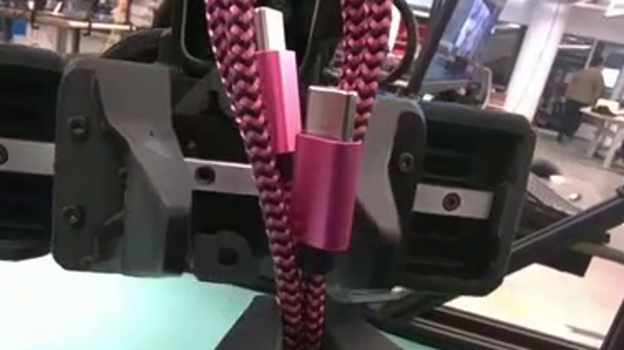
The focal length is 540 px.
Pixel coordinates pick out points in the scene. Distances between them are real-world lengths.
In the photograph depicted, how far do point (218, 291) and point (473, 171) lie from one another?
1.635 feet

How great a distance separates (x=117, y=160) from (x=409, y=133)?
0.287ft

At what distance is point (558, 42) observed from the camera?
4.61 meters

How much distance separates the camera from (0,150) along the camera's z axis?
0.514 ft

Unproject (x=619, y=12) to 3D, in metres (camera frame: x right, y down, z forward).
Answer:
(2.341, -1.232, 4.540)

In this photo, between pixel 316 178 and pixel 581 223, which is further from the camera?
pixel 581 223

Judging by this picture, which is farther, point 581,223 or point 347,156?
point 581,223

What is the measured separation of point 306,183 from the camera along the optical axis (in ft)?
0.29

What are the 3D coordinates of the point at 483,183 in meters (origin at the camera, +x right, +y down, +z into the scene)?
(0.059, 0.003, 0.197)

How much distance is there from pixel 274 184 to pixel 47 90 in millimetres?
115

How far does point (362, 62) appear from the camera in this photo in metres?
0.09

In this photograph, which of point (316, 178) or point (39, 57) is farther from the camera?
point (39, 57)

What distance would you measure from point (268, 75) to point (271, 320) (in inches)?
1.61

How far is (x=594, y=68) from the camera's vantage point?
4.55 metres

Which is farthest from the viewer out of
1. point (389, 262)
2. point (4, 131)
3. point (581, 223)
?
point (581, 223)

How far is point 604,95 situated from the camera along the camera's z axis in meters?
4.51

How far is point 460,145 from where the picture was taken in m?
0.19

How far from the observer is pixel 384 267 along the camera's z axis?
11.7 centimetres

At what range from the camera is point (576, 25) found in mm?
4600

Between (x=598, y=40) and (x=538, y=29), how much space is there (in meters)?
0.44

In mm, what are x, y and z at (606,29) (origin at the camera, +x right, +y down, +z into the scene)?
(2260, -1116, 4558)

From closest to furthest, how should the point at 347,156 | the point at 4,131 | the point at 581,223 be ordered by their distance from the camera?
the point at 347,156
the point at 4,131
the point at 581,223

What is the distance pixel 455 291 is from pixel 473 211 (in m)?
0.03
